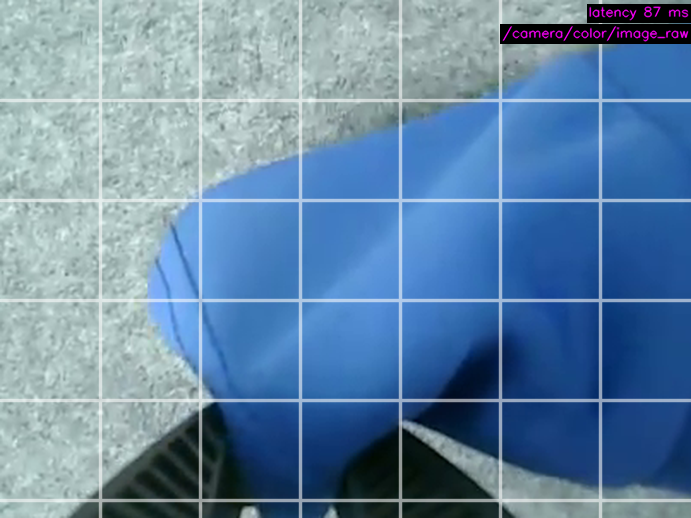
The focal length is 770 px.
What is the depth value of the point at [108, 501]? The depth is 3.9 inches.
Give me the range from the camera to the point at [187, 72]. 8.5 inches or so.
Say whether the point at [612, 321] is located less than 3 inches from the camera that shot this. No.
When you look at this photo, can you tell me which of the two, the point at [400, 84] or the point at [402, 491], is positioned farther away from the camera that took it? the point at [400, 84]
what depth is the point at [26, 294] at Maybe 8.8 inches.
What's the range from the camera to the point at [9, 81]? Around 9.1 inches.
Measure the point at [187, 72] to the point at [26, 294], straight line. Roughly 3.1 inches.
